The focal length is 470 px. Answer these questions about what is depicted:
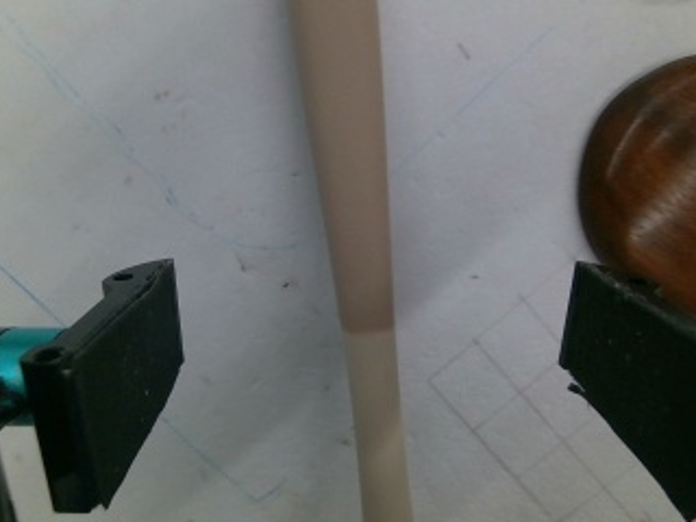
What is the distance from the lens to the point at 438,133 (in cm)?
13.9

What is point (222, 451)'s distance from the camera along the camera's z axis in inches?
6.04

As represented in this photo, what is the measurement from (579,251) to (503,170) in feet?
0.12

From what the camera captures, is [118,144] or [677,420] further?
[118,144]

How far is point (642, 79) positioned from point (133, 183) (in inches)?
5.87

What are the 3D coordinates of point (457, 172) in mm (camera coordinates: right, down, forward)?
(32, -26, 142)

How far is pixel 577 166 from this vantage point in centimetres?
14.4

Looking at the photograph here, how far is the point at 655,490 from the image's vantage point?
167mm

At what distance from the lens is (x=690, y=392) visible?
0.07 meters

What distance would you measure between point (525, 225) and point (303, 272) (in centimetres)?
6.9

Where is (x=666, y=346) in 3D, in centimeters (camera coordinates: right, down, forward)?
(4.9, 1.3, 7.4)

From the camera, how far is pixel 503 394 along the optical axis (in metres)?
0.16

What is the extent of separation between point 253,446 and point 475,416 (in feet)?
0.24

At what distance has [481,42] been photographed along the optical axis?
0.14m

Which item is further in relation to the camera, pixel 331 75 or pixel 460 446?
pixel 460 446

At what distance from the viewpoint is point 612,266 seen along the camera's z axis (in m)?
0.14

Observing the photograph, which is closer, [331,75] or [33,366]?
[33,366]
